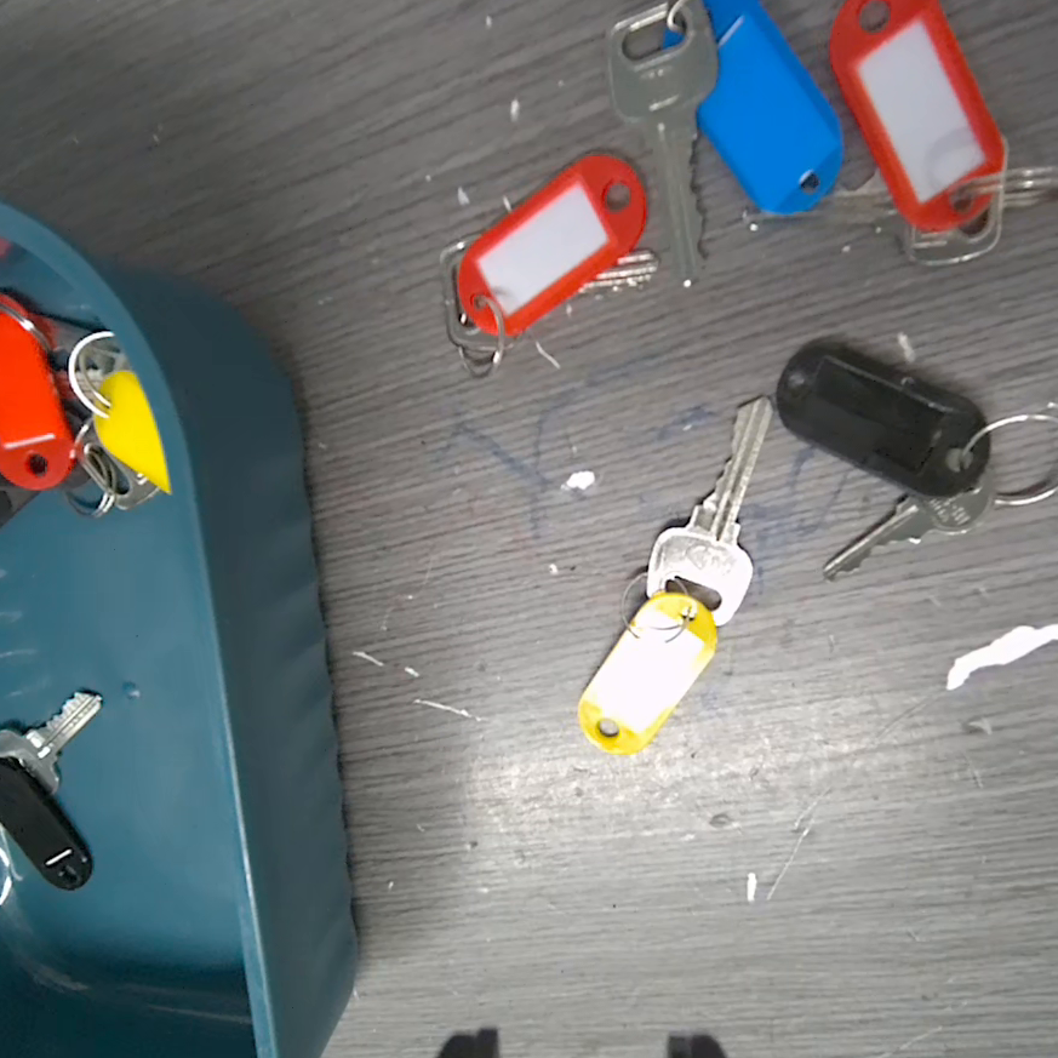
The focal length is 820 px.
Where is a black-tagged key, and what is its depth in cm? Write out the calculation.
Location: (861, 407)
Opposite edges: (783, 373), (986, 467)
Span in pixels = sqrt((986 - 783)^2 + (467 - 373)^2) = 224 px
Physical span ≈ 4.9 cm
Depth = focal length * physical span / span in pixels = 820 * 4.9 / 224 = 17.9 cm
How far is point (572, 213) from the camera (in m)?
0.19
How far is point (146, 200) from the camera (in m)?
0.22
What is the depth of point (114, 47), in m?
0.21
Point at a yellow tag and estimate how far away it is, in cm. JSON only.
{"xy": [667, 645], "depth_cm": 21.0}
